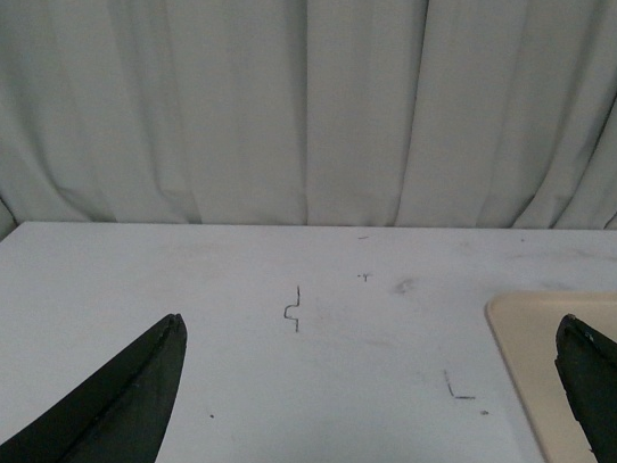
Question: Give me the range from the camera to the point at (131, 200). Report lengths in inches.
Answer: About 24 in from the camera.

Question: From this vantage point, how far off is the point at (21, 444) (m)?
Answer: 0.06 m from the camera.

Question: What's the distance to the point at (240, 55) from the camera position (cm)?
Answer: I'd estimate 47 cm.

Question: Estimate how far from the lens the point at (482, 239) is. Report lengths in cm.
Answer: Estimated at 60 cm.

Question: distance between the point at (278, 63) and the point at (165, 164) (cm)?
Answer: Best guess: 19 cm.

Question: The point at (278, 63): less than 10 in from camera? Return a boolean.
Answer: False

